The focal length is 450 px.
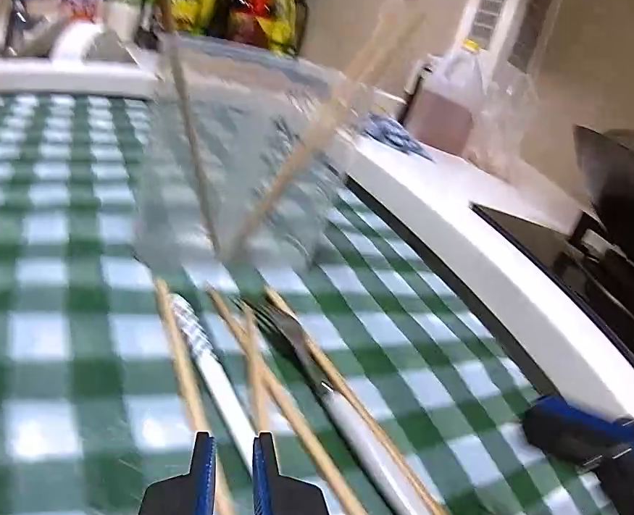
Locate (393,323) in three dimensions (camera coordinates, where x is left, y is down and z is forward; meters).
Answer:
(-0.058, 0.048, 0.334)

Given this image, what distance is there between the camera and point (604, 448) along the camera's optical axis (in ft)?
0.427

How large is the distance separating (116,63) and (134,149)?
368 mm

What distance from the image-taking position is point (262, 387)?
8.78 inches

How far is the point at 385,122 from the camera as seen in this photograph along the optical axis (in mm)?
686

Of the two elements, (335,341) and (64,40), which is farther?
(64,40)

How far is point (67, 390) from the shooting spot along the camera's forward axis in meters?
0.178

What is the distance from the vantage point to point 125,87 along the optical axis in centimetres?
63.4

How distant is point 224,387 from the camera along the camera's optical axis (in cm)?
21.4

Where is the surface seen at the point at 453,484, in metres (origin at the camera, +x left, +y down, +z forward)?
(-0.080, 0.120, 0.215)

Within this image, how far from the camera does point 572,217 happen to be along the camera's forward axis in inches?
33.13

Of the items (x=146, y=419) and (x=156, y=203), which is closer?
(x=146, y=419)

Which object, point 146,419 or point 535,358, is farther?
point 535,358

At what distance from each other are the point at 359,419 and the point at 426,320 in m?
0.158

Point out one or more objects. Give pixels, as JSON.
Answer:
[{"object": "clear container", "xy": [235, 167]}]

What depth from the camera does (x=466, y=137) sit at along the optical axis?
903mm

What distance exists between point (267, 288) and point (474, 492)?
191mm

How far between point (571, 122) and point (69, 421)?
106.1 cm
